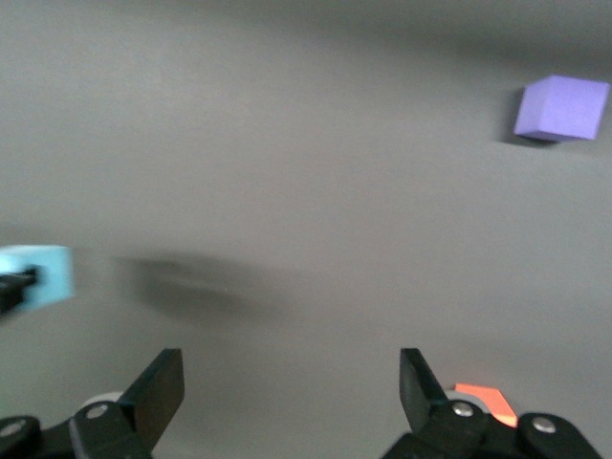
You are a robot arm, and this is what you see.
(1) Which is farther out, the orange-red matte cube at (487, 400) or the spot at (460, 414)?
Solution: the orange-red matte cube at (487, 400)
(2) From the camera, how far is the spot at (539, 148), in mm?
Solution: 471 millimetres
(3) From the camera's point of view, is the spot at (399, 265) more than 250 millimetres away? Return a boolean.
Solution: true
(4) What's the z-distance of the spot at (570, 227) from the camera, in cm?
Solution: 48.4 centimetres
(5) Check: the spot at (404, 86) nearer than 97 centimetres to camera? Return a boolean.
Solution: true
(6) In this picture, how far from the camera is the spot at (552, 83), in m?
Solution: 0.403 metres
